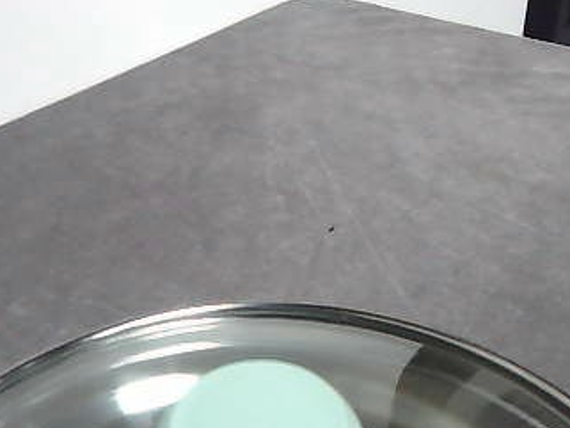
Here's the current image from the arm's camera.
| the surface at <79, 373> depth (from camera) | 171 millimeters |
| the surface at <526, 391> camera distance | 167 millimeters |
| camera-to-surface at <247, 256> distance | 483 millimeters |
